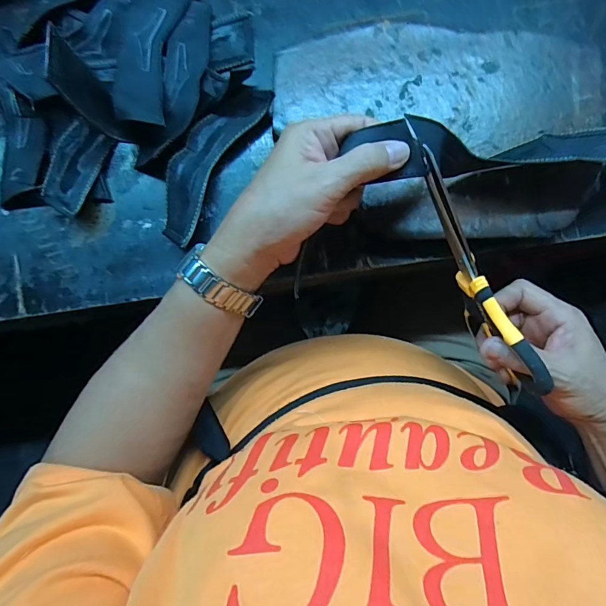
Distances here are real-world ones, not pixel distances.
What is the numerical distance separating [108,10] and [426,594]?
42.4cm

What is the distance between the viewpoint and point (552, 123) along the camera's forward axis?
1.059 feet

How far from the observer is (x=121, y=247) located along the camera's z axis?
1.067 ft

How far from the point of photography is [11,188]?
31.8cm

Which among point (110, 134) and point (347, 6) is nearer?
point (110, 134)

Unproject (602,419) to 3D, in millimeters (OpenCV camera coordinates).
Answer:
(211, 82, 276)

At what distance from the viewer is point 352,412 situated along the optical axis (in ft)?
0.911

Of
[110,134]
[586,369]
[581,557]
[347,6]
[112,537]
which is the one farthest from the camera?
[347,6]

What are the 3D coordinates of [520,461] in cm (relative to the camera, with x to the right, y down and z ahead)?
(12.1, 8.8, 21.9)

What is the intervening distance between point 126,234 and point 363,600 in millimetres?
291

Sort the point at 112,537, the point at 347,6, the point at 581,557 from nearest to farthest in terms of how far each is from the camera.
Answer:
the point at 581,557 < the point at 112,537 < the point at 347,6

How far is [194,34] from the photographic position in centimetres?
31.9

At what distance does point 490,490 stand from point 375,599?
82 mm

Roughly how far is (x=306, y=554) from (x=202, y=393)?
0.150m

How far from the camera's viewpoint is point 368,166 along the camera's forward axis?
237mm

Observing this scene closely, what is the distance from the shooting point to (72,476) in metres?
0.252

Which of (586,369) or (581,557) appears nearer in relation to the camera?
(581,557)

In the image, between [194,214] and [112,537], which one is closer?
[112,537]

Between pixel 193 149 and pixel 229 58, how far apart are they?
0.080 m

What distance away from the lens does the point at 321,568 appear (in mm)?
166

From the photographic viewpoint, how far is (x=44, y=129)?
326mm

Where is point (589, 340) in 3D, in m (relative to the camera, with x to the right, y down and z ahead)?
(0.208, 0.027, 0.283)

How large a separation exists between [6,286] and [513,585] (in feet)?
1.243
